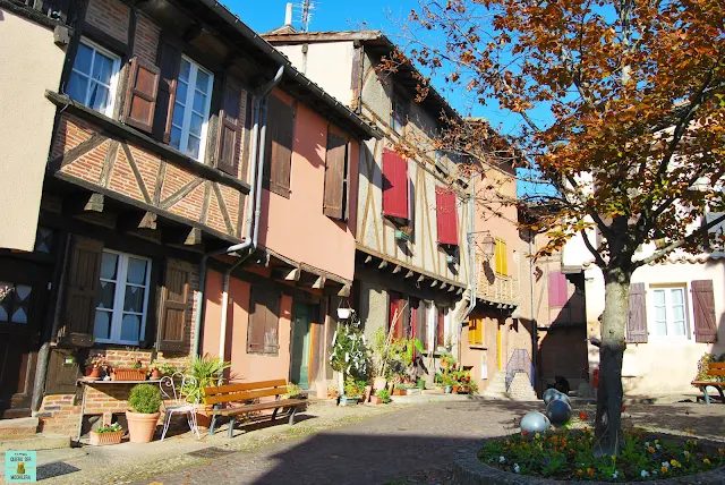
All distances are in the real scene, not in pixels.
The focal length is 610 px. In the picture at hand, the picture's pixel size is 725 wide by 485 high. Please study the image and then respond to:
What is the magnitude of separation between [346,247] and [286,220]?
2.18m

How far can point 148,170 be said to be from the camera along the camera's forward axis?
818 cm

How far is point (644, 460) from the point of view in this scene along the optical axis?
4996 mm

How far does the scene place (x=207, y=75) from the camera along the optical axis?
31.8ft

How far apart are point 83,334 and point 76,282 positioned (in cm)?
64

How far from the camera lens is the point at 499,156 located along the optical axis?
24.0 feet

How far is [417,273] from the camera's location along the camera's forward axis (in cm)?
1608

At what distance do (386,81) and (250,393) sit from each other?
9270 millimetres

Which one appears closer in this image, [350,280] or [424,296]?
[350,280]

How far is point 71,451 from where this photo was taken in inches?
268

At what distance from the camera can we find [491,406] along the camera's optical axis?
1323 centimetres

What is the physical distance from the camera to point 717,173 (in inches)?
232

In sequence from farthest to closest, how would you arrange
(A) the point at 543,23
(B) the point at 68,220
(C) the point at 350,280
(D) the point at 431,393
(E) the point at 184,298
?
(D) the point at 431,393
(C) the point at 350,280
(E) the point at 184,298
(B) the point at 68,220
(A) the point at 543,23

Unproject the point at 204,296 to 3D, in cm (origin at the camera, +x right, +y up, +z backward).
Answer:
(-247, -84, -957)

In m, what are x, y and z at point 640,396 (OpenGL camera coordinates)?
(6.51, -3.59, -14.35)

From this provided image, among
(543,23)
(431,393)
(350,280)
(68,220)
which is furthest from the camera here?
(431,393)

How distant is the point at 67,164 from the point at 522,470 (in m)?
5.83

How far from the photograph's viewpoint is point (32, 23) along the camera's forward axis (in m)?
6.88

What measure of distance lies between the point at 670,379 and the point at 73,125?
13.8m

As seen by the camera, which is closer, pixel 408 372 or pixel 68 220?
pixel 68 220

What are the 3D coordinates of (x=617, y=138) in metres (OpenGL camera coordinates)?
(2.29, 0.93, -5.50)

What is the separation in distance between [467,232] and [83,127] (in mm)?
14360

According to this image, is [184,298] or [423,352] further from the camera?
[423,352]
